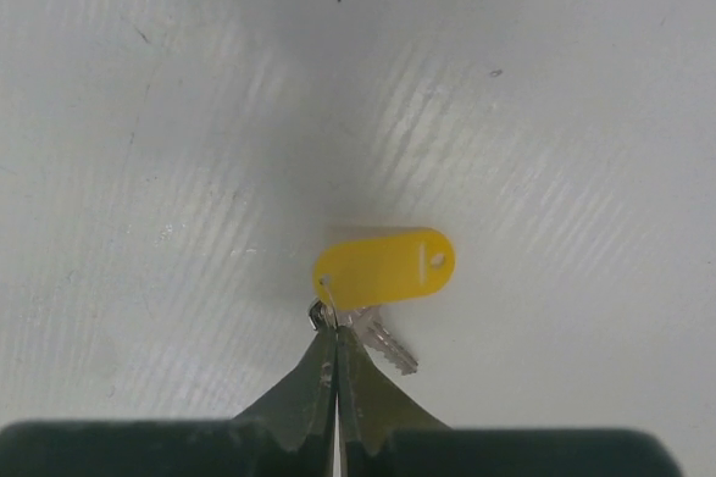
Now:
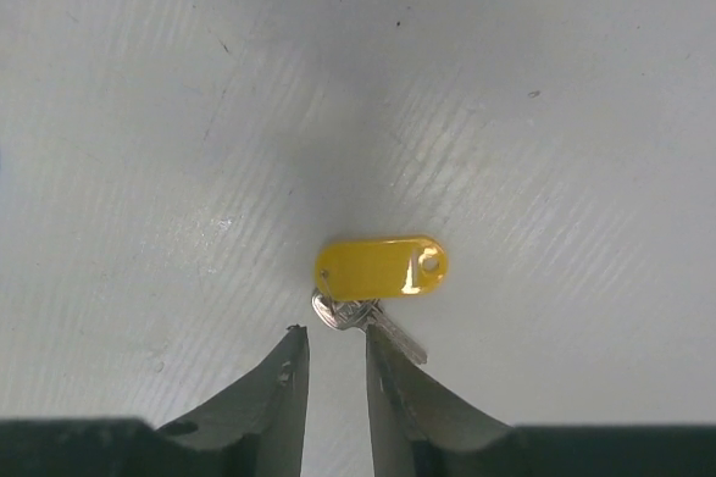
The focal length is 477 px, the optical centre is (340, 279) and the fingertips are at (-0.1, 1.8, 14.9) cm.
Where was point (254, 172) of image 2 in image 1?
[191, 177]
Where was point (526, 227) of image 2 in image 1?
[495, 219]
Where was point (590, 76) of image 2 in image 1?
[556, 50]
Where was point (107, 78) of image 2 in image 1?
[10, 78]
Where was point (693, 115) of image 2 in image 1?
[668, 89]
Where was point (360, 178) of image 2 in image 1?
[311, 177]
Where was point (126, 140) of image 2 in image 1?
[41, 148]
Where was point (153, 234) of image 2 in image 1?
[85, 251]
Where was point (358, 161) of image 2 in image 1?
[306, 158]
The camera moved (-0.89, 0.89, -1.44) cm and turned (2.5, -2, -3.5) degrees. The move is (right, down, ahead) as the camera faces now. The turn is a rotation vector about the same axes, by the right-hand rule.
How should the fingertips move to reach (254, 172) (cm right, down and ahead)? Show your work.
Match in image 1: (191, 177)
Lens distortion: small
Without the rotation = (191, 177) rotated by (-2.5, 2, 3.5) degrees = (216, 191)
Disparity in x = 216 - 254 = -38 px
Pixels from centre = 216 - 340 = -124 px
Depth = (focal length · move right - pixels from centre · move ahead) / disparity = (477 · (-0.89) - (-124) · (-1.44)) / (-38) = (-424.53 - 178.56) / (-38) = -603.09 / (-38) = 15.9 cm
Right of the camera = (x - centre x) · depth / focal length = (254 - 340) · 15.9 / 477 = -2.9 cm
Down from the camera = (y - centre y) · depth / focal length = (172 - 279) · 15.9 / 477 = -3.6 cm
Offset = (right, down, depth) - fingertips = (-2.9, -3.6, 15.9) - (-0.1, 1.8, 14.9) = (-2.8, -5.4, 1.0) cm
Between the fingers? no
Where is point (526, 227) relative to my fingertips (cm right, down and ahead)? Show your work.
Match in image 1: (495, 219)
Lens distortion: small
Without the rotation = (495, 219) rotated by (-2.5, 2, 3.5) degrees = (516, 250)
Disparity in y = 250 - 227 = 23 px
Pixels from centre = 250 - 279 = -29 px
Depth = (focal length · move down - pixels from centre · move ahead) / disparity = (477 · 0.89 - (-29) · (-1.44)) / 23 = (424.53 - 41.76) / 23 = 382.77 / 23 = 16.6 cm
Right of the camera = (x - centre x) · depth / focal length = (526 - 340) · 16.6 / 477 = 6.5 cm
Down from the camera = (y - centre y) · depth / focal length = (227 - 279) · 16.6 / 477 = -1.8 cm
Offset = (right, down, depth) - fingertips = (6.5, -1.8, 16.6) - (-0.1, 1.8, 14.9) = (6.6, -3.6, 1.7) cm
Between the fingers? no
